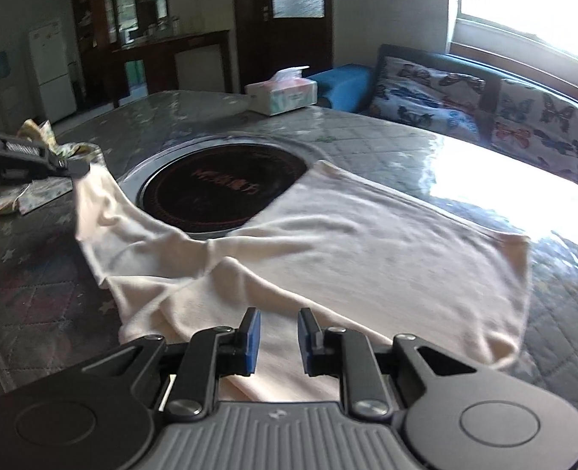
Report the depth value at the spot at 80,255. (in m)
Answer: Looking through the camera, the spot at 80,255 is about 0.295 meters away.
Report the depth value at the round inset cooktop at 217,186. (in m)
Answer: Looking through the camera, the round inset cooktop at 217,186 is about 0.402 meters away.
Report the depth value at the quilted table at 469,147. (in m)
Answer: Looking through the camera, the quilted table at 469,147 is about 0.496 meters away.
